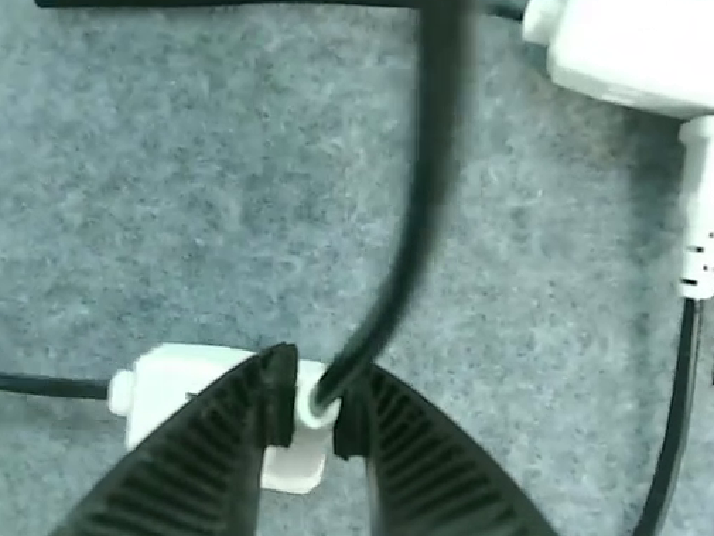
How far off is the plug at pixel (313, 408) from whoever took this picture?
approx. 125 mm
How far off is the spot at pixel (294, 316) from whoever took this picture?
approx. 172 mm
How far off is the spot at pixel (174, 207) from whoever took this picture?
approx. 175 mm
How far off is the spot at pixel (348, 447) from whoever took this picture?
approx. 118 mm
How far off is the spot at pixel (699, 385) from whoever took this picture?
approx. 156 mm
How far off is the spot at pixel (13, 371) from whoever took this picture?
approx. 187 mm
Estimate the distance between the camera and the spot at pixel (448, 474).
approx. 96 mm
